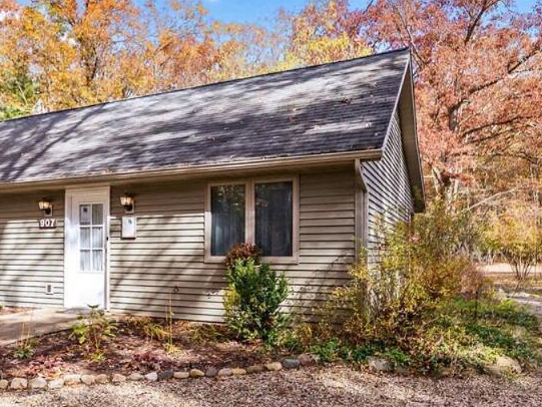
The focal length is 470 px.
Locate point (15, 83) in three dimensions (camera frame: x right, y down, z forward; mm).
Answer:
(-11243, -5242, 18880)

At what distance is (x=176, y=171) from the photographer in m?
6.68

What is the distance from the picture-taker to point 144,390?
424 centimetres

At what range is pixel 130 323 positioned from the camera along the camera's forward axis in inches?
265

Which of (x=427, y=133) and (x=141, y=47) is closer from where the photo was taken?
(x=427, y=133)

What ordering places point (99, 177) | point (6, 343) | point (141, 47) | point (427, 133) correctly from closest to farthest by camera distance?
1. point (6, 343)
2. point (99, 177)
3. point (427, 133)
4. point (141, 47)

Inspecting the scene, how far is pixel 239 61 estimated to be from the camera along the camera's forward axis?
71.5 feet

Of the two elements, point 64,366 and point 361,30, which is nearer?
point 64,366

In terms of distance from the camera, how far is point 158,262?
23.9ft

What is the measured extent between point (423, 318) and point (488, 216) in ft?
40.3

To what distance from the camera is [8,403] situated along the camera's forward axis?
147 inches

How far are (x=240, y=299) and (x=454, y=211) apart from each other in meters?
3.94

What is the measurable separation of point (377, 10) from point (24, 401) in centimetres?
1769

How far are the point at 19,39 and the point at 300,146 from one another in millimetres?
17229

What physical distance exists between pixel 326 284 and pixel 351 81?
366 centimetres

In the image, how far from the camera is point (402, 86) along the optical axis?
314 inches

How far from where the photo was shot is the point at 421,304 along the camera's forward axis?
572 centimetres

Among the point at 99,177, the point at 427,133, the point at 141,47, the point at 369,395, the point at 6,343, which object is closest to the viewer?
the point at 369,395

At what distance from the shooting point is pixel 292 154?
613cm

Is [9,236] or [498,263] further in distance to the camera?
[498,263]

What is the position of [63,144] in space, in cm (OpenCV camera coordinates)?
(-421, -118, 886)

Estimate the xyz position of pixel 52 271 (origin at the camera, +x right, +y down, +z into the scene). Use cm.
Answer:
(-393, 120, 785)

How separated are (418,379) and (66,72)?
18.0 metres
